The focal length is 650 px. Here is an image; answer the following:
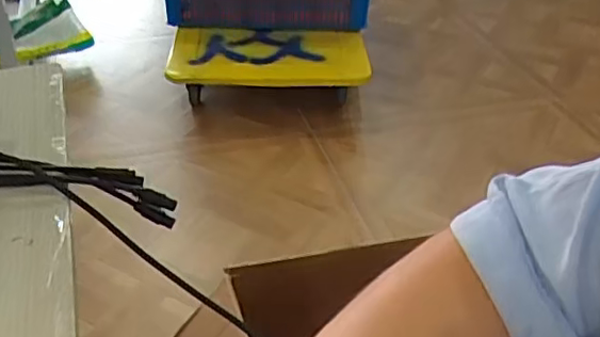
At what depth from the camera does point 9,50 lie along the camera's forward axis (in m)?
1.98

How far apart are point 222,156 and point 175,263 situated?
430 mm

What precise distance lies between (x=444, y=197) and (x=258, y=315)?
35.47 inches

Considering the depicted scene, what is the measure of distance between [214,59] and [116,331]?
2.992ft

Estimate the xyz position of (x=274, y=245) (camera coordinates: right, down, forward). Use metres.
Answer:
(-0.060, 0.180, 1.530)

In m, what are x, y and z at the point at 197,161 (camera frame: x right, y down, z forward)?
(-0.280, -0.019, 1.775)

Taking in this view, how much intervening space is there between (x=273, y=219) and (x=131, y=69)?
37.90 inches

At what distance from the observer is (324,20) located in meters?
2.01

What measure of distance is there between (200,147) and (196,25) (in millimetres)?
521

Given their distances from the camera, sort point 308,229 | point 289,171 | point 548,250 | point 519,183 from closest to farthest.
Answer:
point 548,250
point 519,183
point 308,229
point 289,171

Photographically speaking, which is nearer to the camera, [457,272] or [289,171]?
[457,272]

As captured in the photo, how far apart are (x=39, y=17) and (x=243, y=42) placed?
0.76 m

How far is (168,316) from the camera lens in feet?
4.27

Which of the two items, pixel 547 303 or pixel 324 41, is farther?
pixel 324 41

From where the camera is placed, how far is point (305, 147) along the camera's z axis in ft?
5.94

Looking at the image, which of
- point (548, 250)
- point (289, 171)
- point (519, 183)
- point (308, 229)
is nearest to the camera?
point (548, 250)

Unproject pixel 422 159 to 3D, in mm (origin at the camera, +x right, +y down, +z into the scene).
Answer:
(336, -25, 1849)

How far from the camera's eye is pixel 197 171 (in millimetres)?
1744

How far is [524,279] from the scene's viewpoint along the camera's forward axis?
31.6 cm

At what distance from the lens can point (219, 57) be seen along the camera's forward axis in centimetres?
190.6

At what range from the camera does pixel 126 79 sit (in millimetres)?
2223

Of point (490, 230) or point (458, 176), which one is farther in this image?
point (458, 176)

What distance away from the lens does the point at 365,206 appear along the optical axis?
165.2 centimetres
